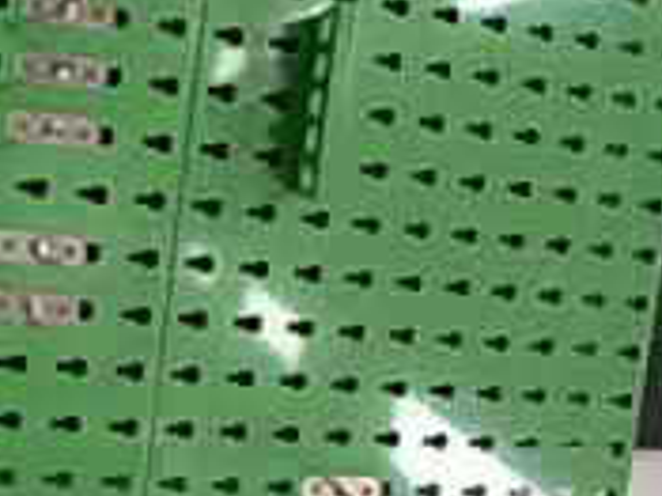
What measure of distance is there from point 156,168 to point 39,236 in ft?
0.389

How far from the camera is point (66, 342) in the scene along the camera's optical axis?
707 mm

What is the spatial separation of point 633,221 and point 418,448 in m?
0.321

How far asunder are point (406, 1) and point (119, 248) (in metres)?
0.355

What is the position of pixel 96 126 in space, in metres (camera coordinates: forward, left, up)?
(0.690, 0.206, 0.106)

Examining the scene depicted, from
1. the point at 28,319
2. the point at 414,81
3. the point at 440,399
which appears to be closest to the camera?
the point at 28,319

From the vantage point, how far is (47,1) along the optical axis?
0.662 m

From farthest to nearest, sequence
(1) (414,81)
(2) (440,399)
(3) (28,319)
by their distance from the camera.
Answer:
(2) (440,399) → (1) (414,81) → (3) (28,319)

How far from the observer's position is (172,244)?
0.727 meters

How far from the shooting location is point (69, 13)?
0.669 m

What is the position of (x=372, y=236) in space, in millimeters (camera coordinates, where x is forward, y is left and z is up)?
(790, -37, 12)

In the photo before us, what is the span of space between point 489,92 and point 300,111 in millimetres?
203

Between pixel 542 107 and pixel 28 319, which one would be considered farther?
pixel 542 107

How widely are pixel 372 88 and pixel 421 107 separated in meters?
0.053

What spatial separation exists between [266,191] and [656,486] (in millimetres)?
668

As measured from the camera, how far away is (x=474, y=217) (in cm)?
82.4

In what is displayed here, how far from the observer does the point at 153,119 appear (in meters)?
0.707

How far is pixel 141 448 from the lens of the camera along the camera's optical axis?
2.444 feet

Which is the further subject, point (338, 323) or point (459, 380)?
point (459, 380)

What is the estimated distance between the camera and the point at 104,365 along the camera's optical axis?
72.1 cm

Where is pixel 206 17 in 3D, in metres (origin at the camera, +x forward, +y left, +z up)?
(0.711, 0.112, 0.207)

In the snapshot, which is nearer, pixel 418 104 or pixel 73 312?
pixel 73 312

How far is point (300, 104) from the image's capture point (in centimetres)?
72.7
